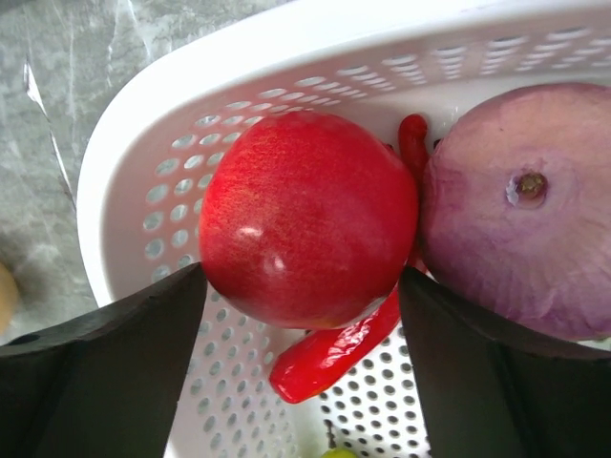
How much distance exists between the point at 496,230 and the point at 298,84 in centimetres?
6.6

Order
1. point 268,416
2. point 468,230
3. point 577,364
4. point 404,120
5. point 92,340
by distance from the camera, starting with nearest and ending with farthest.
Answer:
point 577,364 < point 92,340 < point 468,230 < point 404,120 < point 268,416

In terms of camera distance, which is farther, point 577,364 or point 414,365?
point 414,365

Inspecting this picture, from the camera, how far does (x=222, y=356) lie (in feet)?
0.586

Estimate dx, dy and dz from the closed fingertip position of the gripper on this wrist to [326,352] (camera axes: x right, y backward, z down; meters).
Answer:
(0.012, -0.023, 0.039)

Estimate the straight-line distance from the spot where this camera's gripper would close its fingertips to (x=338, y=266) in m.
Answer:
0.043

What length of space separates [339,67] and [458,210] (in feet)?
0.172

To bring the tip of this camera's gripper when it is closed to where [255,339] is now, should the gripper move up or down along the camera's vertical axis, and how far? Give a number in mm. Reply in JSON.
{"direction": "down", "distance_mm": 42}

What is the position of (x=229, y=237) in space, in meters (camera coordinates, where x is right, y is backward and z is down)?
(-0.025, -0.111, 0.003)

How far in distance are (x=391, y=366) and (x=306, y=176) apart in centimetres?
14.4

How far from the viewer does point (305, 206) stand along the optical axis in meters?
0.107

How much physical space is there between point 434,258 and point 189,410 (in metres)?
0.123

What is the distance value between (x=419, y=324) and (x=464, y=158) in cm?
5.3

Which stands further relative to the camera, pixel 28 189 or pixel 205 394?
pixel 28 189

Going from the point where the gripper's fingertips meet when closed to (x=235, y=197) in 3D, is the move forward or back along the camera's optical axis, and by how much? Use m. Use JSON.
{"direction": "back", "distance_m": 0.038}

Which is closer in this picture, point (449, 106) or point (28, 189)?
point (449, 106)

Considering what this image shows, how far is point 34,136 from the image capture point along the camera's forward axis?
23.2cm

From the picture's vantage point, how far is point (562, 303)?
96mm

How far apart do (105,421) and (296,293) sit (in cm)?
5.5

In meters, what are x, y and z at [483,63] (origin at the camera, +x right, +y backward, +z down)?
(0.048, -0.105, -0.046)

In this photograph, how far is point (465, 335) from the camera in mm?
83

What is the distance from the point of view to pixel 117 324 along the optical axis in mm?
87

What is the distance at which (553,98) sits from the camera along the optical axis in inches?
3.99

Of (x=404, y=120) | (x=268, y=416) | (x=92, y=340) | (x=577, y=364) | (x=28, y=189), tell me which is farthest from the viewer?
(x=28, y=189)

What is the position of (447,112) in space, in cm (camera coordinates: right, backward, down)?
(5.3, -14.6, -4.5)

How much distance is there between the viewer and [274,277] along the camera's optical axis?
0.357ft

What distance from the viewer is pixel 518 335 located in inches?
3.13
